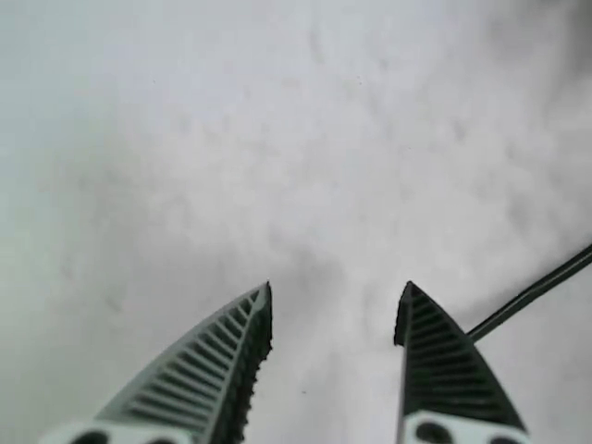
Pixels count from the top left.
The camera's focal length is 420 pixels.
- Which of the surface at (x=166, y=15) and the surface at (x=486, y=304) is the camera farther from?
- The surface at (x=166, y=15).
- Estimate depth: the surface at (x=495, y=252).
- Approx. 142 mm.
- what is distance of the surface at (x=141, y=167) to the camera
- Approx. 166 mm.
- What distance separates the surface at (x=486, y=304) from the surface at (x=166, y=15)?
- Approx. 160 mm.
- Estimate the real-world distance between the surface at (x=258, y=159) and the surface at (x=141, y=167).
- Approx. 48 mm.
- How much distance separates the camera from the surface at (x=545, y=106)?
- Approx. 142 mm.
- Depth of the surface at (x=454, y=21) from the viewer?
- Approx. 147 mm.
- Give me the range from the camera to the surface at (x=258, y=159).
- Approx. 158 mm.
